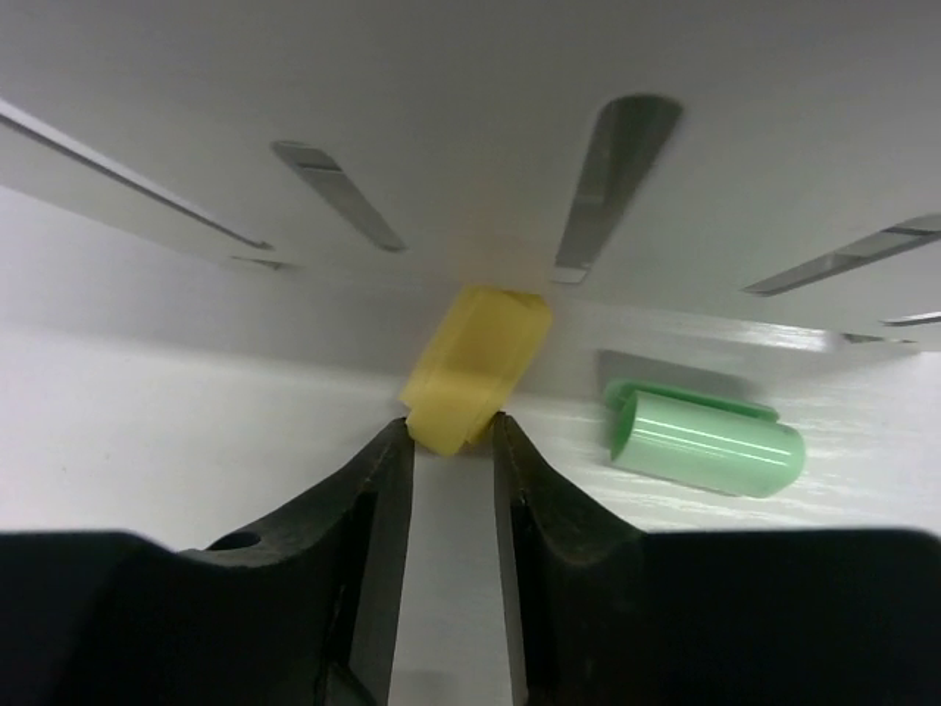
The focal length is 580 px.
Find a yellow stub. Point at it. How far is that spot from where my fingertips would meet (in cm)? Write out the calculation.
Where the fingertips would meet: at (452, 433), depth ≈ 14.9 cm
Yellow stub: at (472, 365), depth ≈ 13.8 cm
Ahead = object depth − fingertip depth = 13.8 − 14.9 = -1.1 cm
Right of the fingertips ≈ 0.5 cm
Down from the fingertips ≈ -1.7 cm
Straight-line distance = √(ahead² + right² + down²) = √((-1.1)² + 0.5² + (-1.7)²) = 2.1 cm
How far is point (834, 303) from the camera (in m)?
0.10
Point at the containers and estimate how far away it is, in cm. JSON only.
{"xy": [443, 133], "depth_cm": 4.9}
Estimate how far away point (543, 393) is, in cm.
15.3
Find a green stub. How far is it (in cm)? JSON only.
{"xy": [702, 436], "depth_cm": 13.0}
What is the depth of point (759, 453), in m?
0.13
